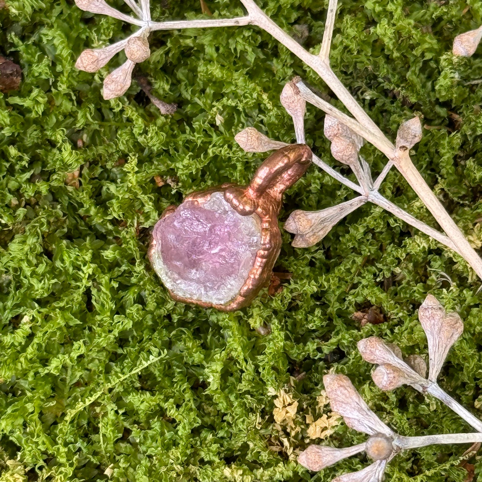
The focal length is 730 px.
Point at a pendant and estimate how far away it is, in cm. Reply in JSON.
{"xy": [226, 235], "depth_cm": 8.2}
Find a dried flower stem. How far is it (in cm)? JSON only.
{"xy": [412, 180], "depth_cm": 7.6}
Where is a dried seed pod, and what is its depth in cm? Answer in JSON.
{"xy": [438, 332], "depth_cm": 7.5}
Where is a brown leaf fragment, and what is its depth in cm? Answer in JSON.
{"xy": [154, 99], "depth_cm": 8.7}
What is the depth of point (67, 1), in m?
0.085
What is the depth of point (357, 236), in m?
0.085
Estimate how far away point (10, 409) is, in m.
0.083
